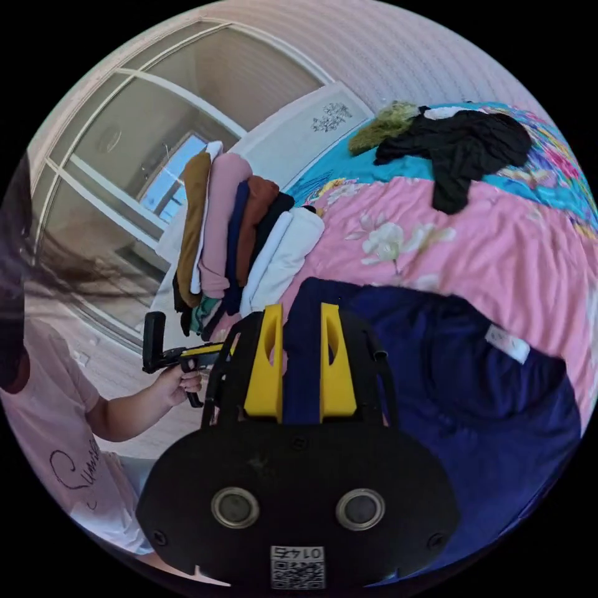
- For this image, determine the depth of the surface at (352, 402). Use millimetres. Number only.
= 61
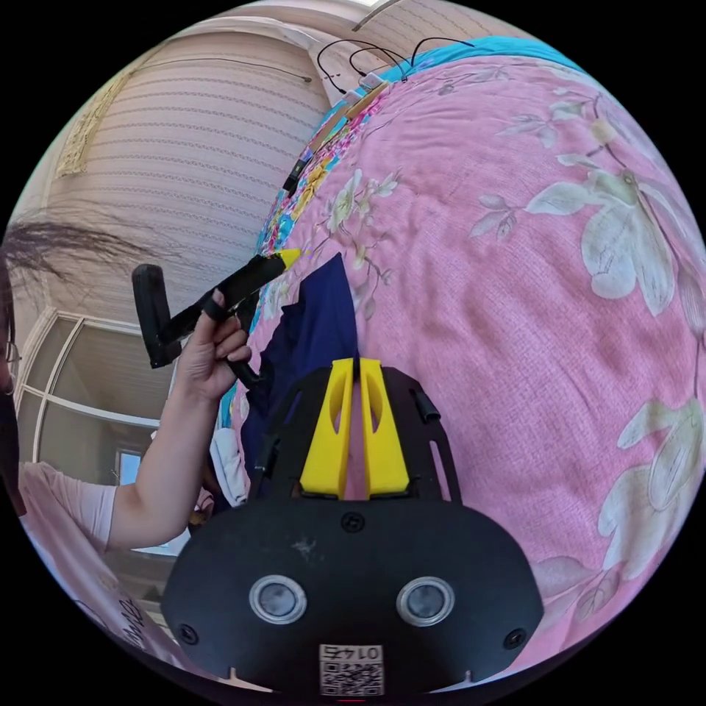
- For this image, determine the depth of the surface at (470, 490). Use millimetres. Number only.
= 85
